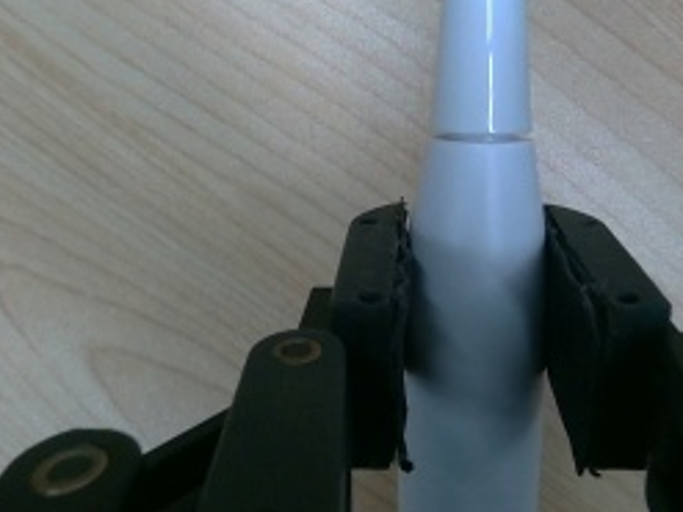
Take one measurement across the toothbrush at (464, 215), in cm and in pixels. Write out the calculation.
Real size ≈ 1.9 cm
Edge pixels: (413, 213), (540, 219)
Size in the image = √((540 − 413)² + (219 − 213)²) = 127 px
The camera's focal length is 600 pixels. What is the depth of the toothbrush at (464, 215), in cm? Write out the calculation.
Depth = focal length × real size / size in the image = 600 × 1.9 / 127 = 9.0 cm
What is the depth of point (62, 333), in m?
0.130
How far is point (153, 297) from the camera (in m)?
0.130
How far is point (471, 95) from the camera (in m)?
0.086
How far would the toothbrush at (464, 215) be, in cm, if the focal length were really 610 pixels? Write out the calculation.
Depth = focal length × real size / size in the image = 610 × 1.9 / 127 = 9.1 cm
